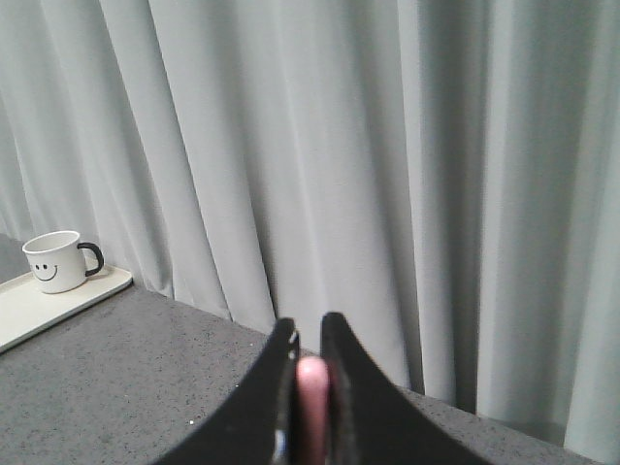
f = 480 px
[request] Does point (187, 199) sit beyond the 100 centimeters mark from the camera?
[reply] no
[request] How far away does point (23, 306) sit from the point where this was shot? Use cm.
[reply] 82.7
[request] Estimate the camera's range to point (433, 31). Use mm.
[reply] 400
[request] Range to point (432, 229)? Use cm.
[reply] 46.9
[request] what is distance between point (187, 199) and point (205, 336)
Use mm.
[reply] 201
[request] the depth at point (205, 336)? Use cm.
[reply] 70.0
